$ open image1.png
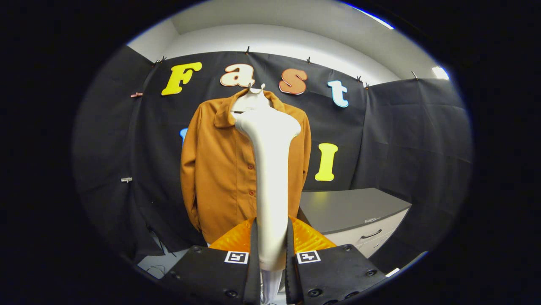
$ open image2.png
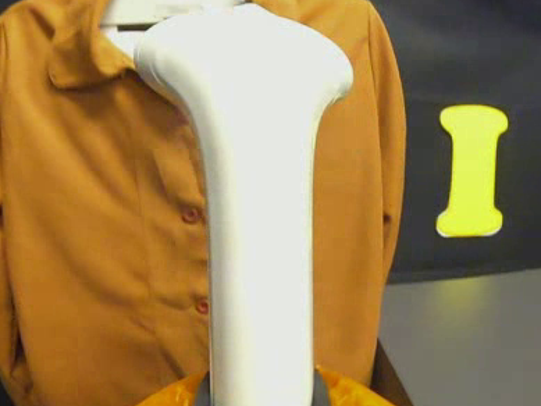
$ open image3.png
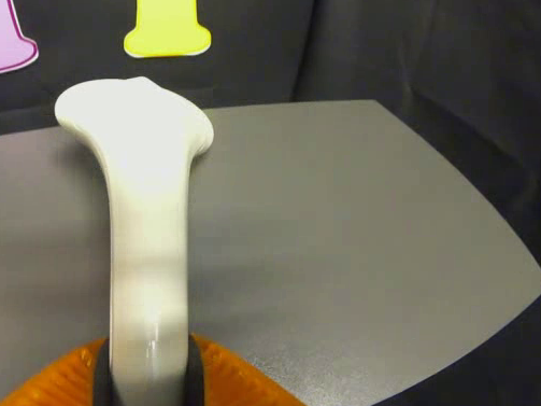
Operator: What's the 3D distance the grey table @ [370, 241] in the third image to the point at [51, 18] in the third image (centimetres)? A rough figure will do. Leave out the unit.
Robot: 60
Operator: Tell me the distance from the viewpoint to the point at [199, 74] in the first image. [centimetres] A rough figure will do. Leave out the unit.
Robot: 66
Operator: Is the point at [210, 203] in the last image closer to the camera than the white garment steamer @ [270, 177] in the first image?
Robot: No
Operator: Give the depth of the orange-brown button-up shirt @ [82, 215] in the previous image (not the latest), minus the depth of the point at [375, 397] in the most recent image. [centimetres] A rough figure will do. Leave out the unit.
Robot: 23
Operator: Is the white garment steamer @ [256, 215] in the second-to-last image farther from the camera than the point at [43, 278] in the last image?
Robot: No
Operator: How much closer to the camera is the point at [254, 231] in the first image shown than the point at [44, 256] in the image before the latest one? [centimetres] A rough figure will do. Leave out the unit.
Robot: 28
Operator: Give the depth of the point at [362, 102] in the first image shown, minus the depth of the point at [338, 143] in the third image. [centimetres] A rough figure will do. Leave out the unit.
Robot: 62
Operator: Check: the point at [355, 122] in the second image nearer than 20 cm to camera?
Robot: No
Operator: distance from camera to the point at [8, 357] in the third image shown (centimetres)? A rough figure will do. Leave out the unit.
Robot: 13
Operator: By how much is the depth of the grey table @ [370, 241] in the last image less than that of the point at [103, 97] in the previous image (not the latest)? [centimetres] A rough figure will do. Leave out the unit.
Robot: 13
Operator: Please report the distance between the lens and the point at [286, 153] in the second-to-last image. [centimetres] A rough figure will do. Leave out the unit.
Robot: 13
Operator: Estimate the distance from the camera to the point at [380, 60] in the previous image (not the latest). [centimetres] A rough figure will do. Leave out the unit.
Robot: 42
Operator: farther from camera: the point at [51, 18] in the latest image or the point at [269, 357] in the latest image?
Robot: point at [51, 18] in the latest image
